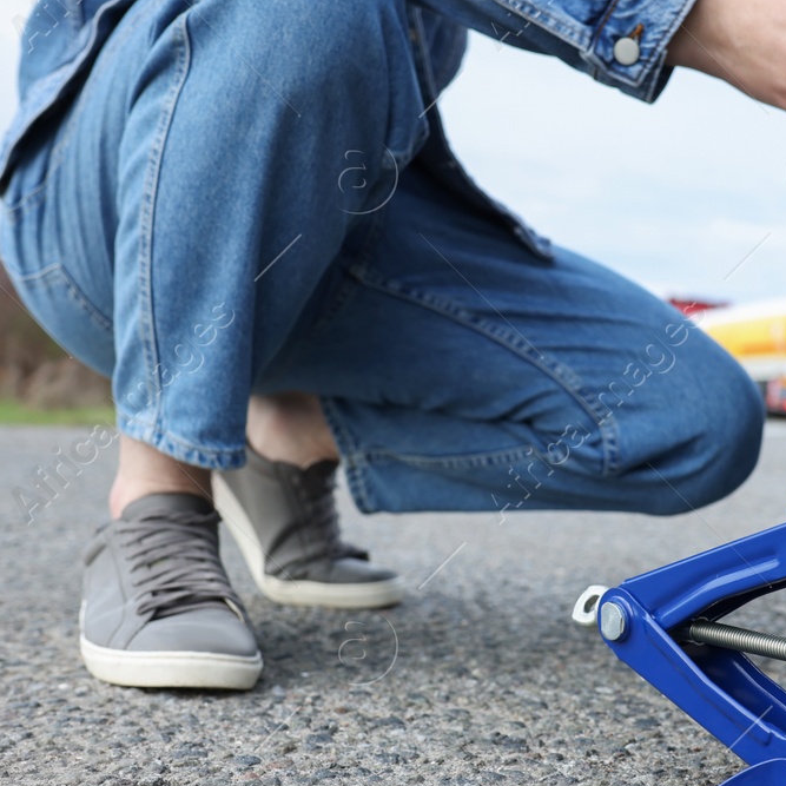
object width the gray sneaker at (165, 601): 0.11 m
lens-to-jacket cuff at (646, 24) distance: 1.23 m
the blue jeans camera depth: 1.49 m
